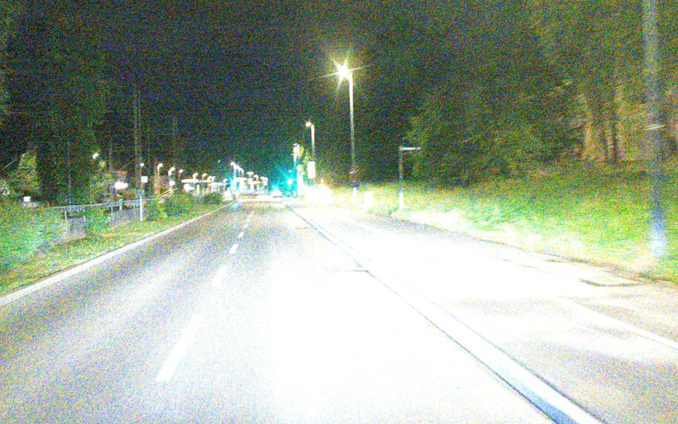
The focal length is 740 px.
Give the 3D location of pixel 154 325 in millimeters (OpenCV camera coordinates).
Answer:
(-2230, 1304, 9020)

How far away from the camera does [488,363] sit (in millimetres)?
6603

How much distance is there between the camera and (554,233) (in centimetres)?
1525

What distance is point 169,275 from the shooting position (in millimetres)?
14355

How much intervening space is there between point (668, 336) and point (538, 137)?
1400 inches

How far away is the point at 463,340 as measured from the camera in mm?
7471

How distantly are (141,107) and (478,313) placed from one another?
2979cm

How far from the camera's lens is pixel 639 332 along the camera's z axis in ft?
23.9

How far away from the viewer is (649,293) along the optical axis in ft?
30.8

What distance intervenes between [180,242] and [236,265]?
28.0 ft

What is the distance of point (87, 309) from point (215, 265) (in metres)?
5.87

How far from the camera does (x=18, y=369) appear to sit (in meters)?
6.82

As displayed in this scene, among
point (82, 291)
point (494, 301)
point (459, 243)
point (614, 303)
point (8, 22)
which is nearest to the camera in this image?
point (614, 303)

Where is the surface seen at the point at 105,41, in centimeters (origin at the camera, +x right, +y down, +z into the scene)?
(-746, -521, 2356)

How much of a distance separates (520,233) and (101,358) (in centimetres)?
1100

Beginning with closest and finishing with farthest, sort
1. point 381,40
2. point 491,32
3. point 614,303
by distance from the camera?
point 614,303
point 491,32
point 381,40

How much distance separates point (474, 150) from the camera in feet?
133

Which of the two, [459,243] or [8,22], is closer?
[8,22]

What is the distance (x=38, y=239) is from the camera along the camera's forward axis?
44.4 ft

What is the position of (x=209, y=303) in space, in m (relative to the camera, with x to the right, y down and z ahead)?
(-1.82, 1.23, 10.55)

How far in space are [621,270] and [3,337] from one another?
8704mm

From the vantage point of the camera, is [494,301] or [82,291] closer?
[494,301]
